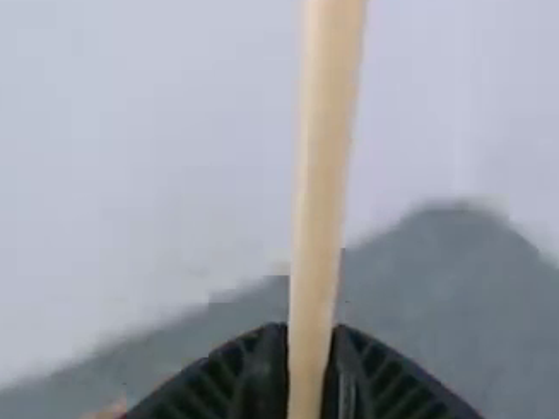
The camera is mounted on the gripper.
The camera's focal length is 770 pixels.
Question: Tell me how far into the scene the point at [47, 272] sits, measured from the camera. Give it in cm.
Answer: About 54.8 centimetres from the camera.

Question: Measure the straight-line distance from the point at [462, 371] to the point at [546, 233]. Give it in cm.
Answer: 17.1 centimetres or so.

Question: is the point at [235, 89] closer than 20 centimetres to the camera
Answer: No.

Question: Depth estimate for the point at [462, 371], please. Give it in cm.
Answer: Around 51.4 centimetres.

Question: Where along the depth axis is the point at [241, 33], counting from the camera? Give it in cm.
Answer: Roughly 52.7 centimetres.

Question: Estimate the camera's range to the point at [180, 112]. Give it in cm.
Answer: It's 53.5 centimetres away.

